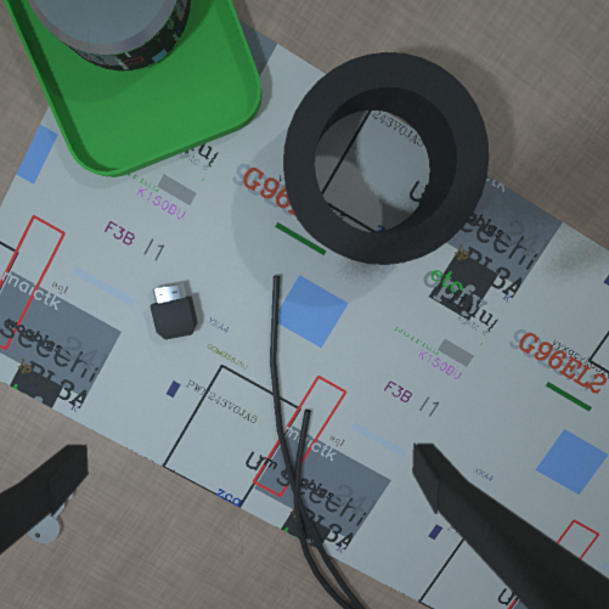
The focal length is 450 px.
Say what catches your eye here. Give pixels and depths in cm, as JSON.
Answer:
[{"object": "tray", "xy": [152, 96], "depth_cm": 27.3}, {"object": "plug", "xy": [173, 311], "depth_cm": 29.0}, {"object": "key", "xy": [48, 528], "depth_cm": 32.1}, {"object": "can", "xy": [111, 4], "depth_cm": 23.2}]

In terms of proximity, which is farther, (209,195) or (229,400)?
(229,400)

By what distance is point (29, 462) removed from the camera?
1.037 feet

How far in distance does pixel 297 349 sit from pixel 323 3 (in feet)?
0.713

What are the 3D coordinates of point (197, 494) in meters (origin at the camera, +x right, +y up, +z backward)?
(-0.077, -0.135, -0.324)

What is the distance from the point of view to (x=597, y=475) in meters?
0.331

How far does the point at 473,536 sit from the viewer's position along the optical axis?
4.07 inches

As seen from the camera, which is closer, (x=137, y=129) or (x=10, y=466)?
(x=137, y=129)

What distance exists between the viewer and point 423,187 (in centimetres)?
29.2

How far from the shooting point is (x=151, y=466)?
0.319 m

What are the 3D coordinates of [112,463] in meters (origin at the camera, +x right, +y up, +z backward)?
(-0.136, -0.112, -0.318)

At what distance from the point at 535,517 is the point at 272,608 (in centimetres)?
20.4

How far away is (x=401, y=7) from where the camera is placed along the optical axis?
27.4 cm

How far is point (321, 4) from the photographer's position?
0.891 feet

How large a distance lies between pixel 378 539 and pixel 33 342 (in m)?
0.279

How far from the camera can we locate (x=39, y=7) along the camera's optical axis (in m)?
0.231

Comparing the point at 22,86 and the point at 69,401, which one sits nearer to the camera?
the point at 22,86

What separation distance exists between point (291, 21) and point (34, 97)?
16.6 cm
